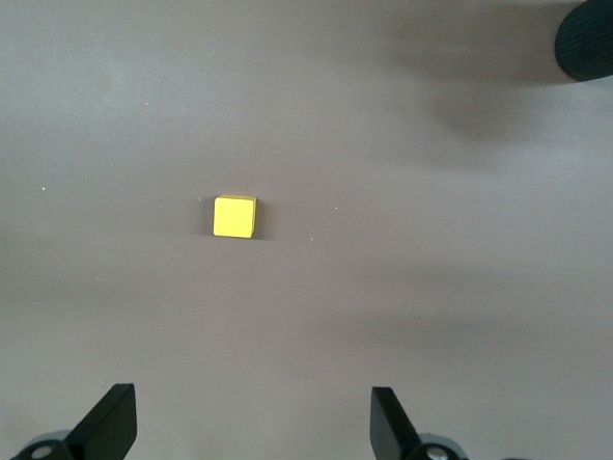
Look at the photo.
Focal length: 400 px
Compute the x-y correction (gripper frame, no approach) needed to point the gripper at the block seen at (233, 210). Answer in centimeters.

Go 5.0 cm to the left and 7.0 cm up.

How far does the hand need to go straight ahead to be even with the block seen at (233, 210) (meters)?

The block seen at (233, 210) is 0.364 m ahead.

